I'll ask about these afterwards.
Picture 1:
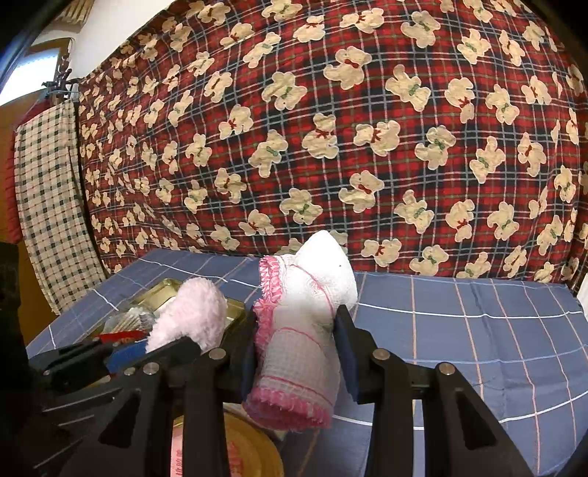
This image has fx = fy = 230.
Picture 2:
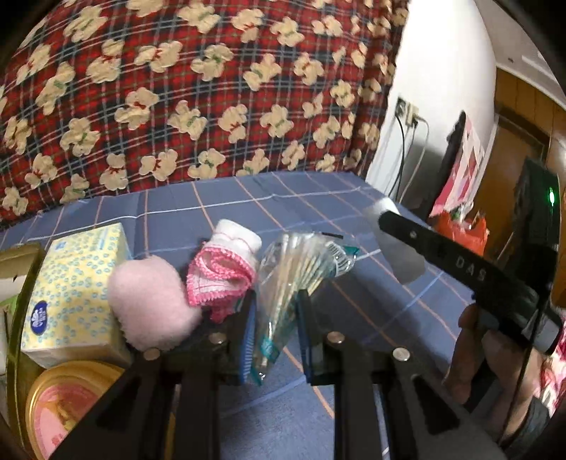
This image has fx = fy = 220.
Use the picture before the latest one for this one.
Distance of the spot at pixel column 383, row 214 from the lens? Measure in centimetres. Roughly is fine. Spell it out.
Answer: Thirty-six centimetres
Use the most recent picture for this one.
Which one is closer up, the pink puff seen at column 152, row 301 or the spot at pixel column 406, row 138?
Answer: The pink puff seen at column 152, row 301
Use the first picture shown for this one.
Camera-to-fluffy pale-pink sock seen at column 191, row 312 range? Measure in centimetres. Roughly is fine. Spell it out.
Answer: Twelve centimetres
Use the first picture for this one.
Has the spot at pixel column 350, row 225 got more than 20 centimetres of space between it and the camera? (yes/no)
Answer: Yes
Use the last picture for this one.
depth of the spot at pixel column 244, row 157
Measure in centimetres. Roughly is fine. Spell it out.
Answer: Forty-three centimetres
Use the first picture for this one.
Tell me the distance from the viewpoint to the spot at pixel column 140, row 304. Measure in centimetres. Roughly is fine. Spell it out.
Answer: Thirty-one centimetres
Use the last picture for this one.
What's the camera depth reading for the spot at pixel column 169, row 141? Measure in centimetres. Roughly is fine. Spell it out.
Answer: Thirty-two centimetres
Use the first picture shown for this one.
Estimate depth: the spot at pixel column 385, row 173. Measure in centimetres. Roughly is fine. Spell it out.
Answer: Thirty-two centimetres
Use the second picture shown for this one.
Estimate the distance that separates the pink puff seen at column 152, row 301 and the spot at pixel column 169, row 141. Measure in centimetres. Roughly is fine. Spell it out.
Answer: Thirty-two centimetres
